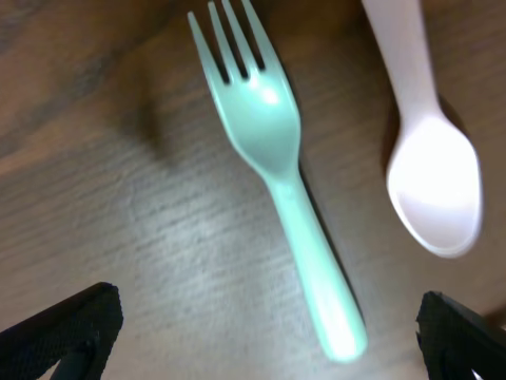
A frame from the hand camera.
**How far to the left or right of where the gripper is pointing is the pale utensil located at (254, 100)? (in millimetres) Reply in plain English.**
To line the gripper up with the pale utensil located at (254, 100), it needs to move 4mm left.

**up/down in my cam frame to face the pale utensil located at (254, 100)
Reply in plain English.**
In the camera picture, the jaws need to travel toward the pale utensil located at (254, 100) by going up.

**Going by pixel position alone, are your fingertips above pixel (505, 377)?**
Yes.

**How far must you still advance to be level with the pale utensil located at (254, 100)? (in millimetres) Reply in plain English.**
Only counting the approach direction, the pale utensil located at (254, 100) is forward of the fingertip plane by 47mm.

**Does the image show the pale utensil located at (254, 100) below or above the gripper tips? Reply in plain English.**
The pale utensil located at (254, 100) appears above the gripper tips in the image.

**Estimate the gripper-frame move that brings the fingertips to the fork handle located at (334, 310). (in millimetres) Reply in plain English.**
Using the gripper's own axes, the move from the fingertips to the fork handle located at (334, 310) is 29mm right, 39mm down and 42mm forward.

